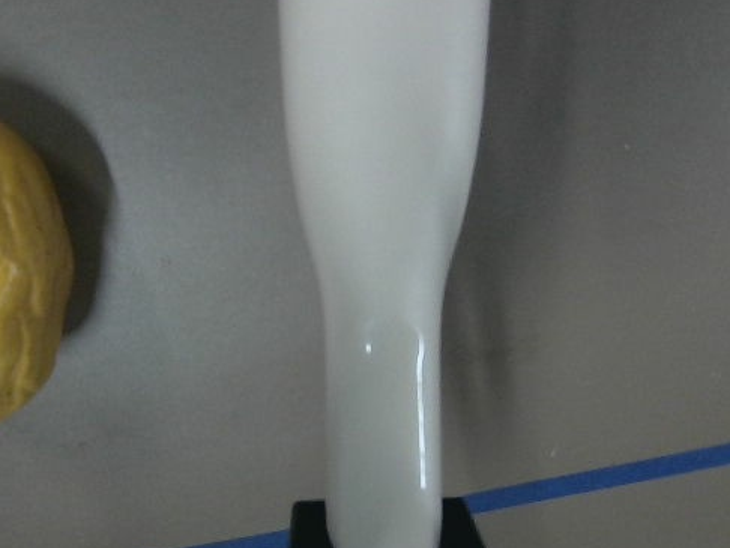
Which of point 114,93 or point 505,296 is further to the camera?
point 505,296

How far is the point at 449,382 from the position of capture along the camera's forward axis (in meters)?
0.246

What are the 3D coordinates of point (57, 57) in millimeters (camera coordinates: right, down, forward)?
(-87, -62, 195)

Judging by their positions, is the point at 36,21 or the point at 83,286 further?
the point at 83,286

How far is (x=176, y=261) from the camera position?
0.219 meters

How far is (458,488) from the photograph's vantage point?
0.863 ft

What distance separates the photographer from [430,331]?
13.7 cm

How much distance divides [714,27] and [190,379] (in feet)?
0.652

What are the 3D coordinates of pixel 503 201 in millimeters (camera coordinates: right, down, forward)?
(44, -23, 225)

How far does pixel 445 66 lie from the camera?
0.130 m

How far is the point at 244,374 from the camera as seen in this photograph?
236mm

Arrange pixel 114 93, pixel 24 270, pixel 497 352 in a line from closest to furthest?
pixel 24 270
pixel 114 93
pixel 497 352

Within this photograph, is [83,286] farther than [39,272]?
Yes

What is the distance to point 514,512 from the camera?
0.269 metres

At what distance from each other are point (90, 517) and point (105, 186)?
12.5cm

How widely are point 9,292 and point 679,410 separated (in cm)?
22.9

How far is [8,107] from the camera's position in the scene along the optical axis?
19.8cm

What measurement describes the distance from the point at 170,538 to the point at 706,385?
0.206m

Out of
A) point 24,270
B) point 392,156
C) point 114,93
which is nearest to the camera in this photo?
point 392,156

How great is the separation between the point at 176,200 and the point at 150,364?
0.058 m

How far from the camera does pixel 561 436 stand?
259mm

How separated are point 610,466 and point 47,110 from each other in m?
0.232

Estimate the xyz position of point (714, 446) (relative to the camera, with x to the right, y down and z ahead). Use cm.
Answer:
(13.3, 6.6, 26.8)
